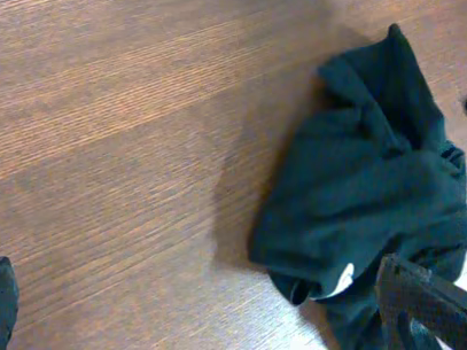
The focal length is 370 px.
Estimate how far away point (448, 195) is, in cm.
29.4
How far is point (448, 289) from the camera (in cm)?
7.2
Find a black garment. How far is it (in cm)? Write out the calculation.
Pixel: (367, 200)
Endpoints: (273, 279), (443, 122)
Size in the image = √((443 − 273)² + (279 − 122)²) = 231 px
Actual size ≈ 19.2 cm
Depth = focal length × actual size ÷ size in the image = 370 × 19.2 ÷ 231 = 30.8 cm
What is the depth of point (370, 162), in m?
0.30
